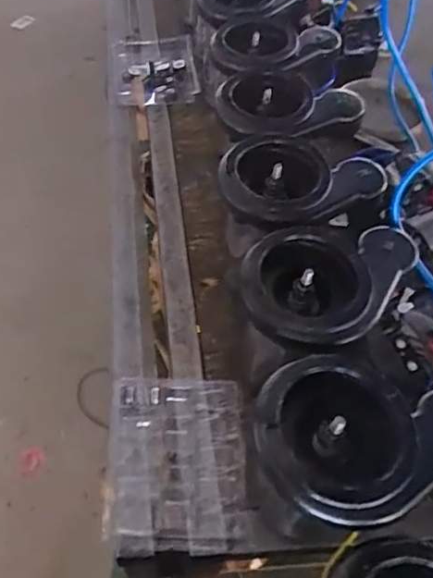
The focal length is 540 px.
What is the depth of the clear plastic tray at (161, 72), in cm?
98.2
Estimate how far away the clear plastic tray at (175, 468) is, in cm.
55.0
